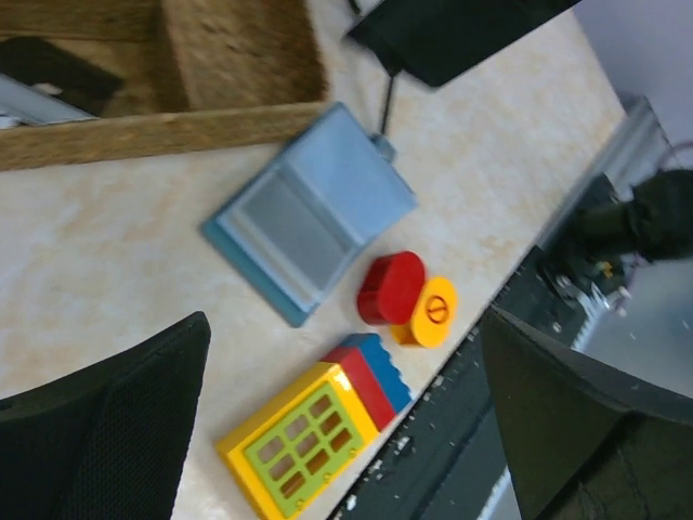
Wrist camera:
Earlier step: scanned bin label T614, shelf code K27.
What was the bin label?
The bin label was T614.
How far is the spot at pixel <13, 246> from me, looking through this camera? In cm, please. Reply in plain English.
Roughly 27.1 centimetres from the viewpoint.
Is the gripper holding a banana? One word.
No
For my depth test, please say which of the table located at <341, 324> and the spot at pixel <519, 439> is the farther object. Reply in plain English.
Probably the table located at <341, 324>.
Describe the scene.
A robot's dark gripper fingers frame a pale, mottled tabletop seen at an angle. On it are toy-like blocks in yellow, red and blue with a green grid, a red round piece beside a yellow one, and a light blue object with a grey panel. Part of an open brown box is at the top left, and dark equipment can be seen past the table edge on the right.
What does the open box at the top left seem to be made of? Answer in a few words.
Wood or particle board
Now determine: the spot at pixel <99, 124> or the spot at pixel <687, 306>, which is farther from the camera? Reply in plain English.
The spot at pixel <687, 306>, by depth.
